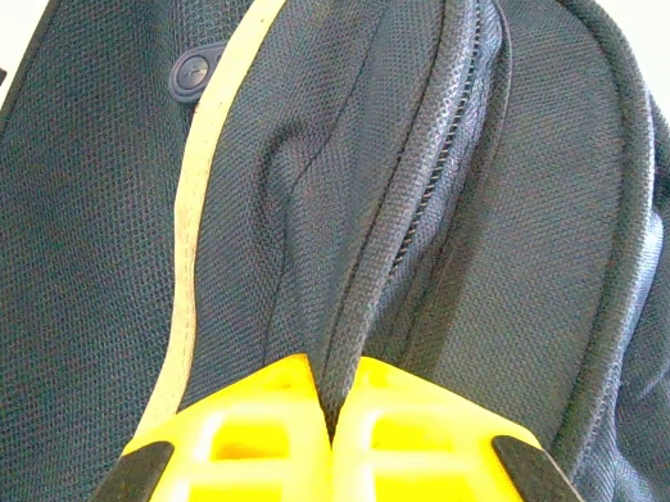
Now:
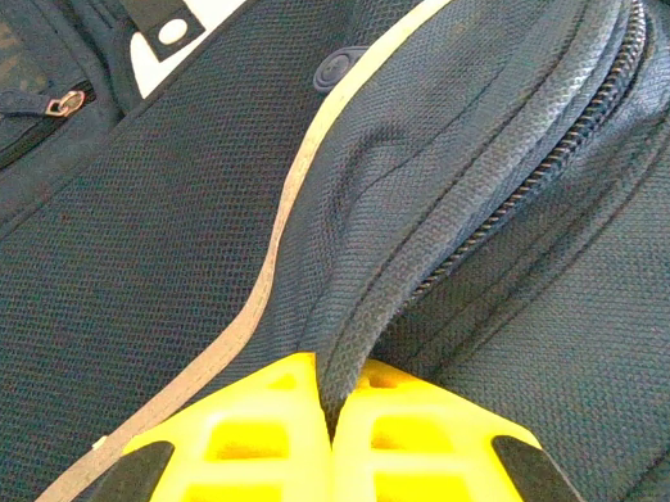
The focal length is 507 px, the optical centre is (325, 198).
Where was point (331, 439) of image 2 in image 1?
on the gripper
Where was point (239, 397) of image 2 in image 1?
on the gripper
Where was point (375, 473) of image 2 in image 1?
on the gripper
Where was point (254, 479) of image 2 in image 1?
on the gripper
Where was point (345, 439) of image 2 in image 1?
on the gripper
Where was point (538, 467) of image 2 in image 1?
on the gripper
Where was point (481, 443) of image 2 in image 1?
on the gripper
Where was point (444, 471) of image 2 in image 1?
on the gripper
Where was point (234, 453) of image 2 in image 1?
on the gripper
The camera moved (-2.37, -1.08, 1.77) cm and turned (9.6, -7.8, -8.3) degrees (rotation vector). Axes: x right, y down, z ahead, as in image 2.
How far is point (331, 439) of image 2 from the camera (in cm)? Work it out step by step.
Same point in image 1: it moves with the camera, so can't triangulate
Estimated depth ≈ 6.6 cm
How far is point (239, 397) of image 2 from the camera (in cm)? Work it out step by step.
Same point in image 1: it moves with the camera, so can't triangulate
Estimated depth ≈ 7.6 cm
